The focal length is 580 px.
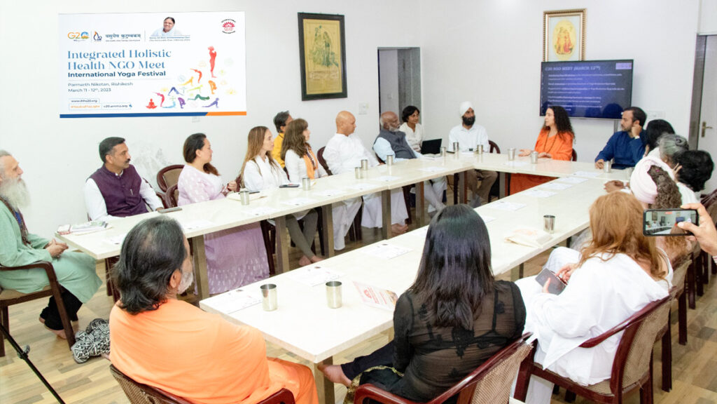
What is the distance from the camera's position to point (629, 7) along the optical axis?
21.3ft

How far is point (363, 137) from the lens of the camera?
25.9 feet

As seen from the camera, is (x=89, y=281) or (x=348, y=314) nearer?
(x=348, y=314)

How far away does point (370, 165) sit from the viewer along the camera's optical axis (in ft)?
20.4

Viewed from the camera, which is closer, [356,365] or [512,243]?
[356,365]

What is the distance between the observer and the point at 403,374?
2064mm

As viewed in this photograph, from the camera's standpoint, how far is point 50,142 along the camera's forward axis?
17.4 feet

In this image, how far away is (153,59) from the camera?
5922 millimetres

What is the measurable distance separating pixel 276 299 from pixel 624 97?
5.50 m

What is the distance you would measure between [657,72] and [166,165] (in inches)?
214

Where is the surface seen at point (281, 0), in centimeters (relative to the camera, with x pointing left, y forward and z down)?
(90, 675, -236)

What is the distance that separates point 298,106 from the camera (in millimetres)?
7051

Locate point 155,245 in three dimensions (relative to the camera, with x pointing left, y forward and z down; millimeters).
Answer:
(646, 1837, 140)

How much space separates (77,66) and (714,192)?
5442 millimetres

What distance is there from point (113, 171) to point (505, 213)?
9.77 ft

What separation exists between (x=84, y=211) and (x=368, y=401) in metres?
4.54

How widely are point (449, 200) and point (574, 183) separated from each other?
2.63 m

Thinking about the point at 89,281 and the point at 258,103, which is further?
the point at 258,103

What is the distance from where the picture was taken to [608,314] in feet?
7.31

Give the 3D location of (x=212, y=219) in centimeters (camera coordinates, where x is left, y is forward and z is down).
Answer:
(99, 390, 12)

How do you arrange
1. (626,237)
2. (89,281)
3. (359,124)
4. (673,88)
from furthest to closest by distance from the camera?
(359,124)
(673,88)
(89,281)
(626,237)

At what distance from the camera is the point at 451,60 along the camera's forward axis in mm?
8258

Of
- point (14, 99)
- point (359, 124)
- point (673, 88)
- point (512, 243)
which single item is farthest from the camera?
point (359, 124)
